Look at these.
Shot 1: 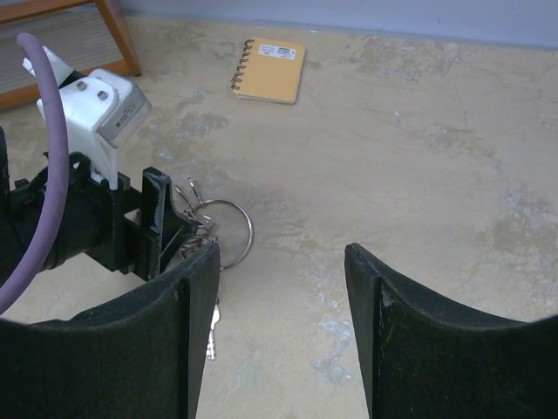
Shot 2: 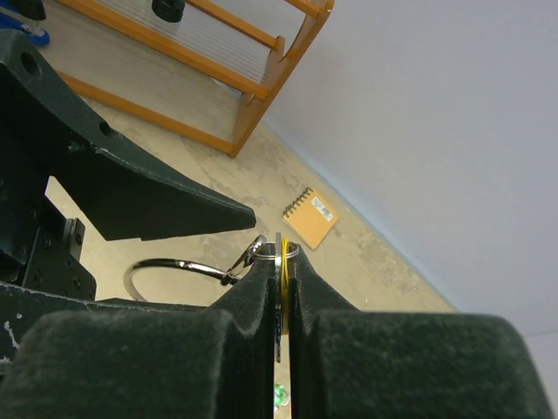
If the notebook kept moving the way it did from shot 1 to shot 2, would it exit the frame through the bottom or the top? the bottom
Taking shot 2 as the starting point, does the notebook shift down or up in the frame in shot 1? up
